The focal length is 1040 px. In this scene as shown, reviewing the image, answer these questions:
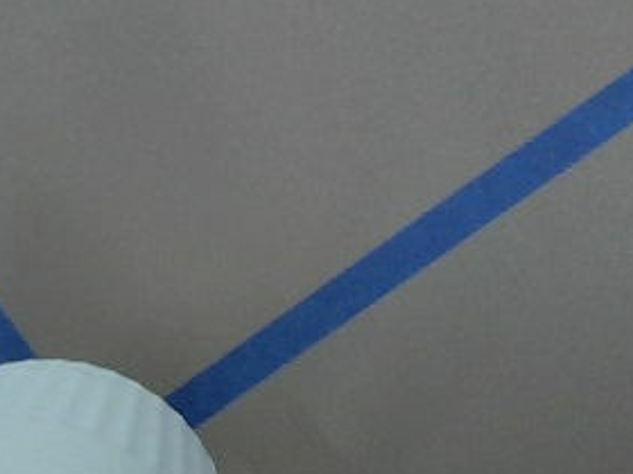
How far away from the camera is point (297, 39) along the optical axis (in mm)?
234

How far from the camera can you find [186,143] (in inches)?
9.31

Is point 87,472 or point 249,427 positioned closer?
point 87,472

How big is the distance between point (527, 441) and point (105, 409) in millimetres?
98

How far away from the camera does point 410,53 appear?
9.26 inches

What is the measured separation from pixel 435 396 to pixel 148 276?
0.070 meters

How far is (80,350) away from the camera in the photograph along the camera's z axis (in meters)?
0.243

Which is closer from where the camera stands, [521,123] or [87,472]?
[87,472]

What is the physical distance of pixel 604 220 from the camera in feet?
0.792

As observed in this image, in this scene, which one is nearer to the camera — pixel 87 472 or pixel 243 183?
pixel 87 472

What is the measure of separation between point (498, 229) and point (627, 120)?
36mm

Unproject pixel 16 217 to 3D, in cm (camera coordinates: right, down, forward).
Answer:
(-7.0, -0.4, 23.8)

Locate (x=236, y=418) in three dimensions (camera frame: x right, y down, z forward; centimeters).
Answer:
(-1.9, 4.2, 24.5)

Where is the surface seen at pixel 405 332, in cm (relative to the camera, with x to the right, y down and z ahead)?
(2.0, 2.1, 24.3)

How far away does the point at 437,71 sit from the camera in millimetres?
236

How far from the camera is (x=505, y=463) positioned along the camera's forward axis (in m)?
0.248

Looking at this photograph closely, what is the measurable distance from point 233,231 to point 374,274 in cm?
3.3

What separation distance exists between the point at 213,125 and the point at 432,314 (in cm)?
6.5

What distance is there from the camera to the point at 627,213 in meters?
0.241

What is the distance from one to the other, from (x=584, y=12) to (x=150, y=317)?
0.118 metres

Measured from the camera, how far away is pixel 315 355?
0.244m
